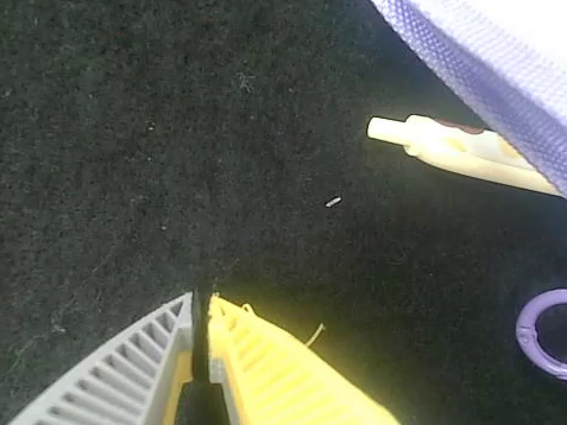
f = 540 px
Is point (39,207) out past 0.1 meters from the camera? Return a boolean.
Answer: True
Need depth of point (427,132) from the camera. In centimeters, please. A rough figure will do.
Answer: 15 centimeters.
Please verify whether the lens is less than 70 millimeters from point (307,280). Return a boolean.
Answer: False
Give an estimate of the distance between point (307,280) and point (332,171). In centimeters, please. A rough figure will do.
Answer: 3 centimeters.
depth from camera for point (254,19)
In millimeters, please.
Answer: 156 millimeters.
